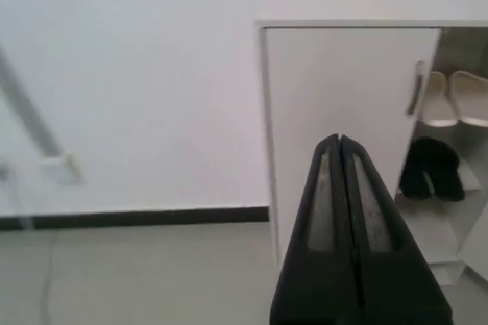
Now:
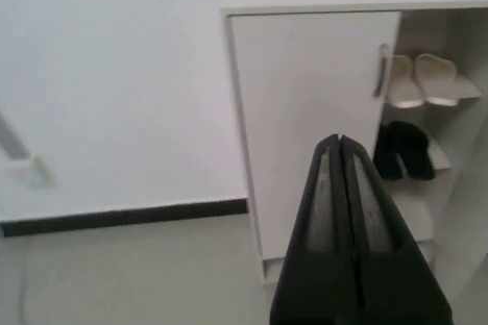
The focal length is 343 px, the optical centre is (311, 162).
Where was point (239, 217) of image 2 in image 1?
[259, 224]
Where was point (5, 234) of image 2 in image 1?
[36, 227]
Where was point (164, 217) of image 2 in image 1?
[185, 220]
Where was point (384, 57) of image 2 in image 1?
[420, 75]
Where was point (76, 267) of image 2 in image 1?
[99, 264]
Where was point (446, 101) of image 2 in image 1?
[481, 121]
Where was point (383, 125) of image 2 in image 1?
[412, 142]
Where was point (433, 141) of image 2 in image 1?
[464, 161]
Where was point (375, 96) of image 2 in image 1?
[409, 113]
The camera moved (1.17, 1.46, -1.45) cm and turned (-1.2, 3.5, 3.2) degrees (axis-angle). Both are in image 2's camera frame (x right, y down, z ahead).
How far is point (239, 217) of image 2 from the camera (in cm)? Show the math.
Match in image 1: (259, 224)
Lens distortion: small
With the camera's turn undone = (259, 224) rotated by (1.2, -3.5, -3.2) degrees = (241, 221)
Parallax in y = 221 − 217 = 4 px, too small to triangulate
Estimated depth ≈ 124.8 cm
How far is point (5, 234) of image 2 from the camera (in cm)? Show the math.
Match in image 1: (36, 227)
Lens distortion: small
With the camera's turn undone = (36, 227) rotated by (1.2, -3.5, -3.2) degrees = (5, 239)
Parallax in y = 239 − 234 = 5 px, too small to triangulate
Estimated depth ≈ 114.4 cm
